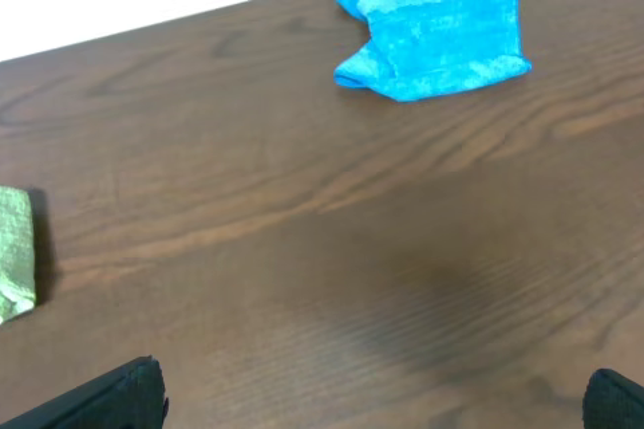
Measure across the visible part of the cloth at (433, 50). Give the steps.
Physical span ≈ 16.6 cm
Opposite edges: (359, 50), (520, 50)
Apparent span = 520 − 359 = 161 px
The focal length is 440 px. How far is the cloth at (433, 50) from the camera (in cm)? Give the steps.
Distance = focal length × physical span / apparent span = 440 × 16.6 / 161 = 45.4 cm
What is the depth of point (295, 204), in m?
0.374
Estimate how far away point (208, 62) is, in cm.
48.5
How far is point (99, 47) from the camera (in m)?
0.511
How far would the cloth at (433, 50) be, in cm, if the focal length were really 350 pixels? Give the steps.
Distance = focal length × physical span / apparent span = 350 × 16.6 / 161 = 36.1 cm
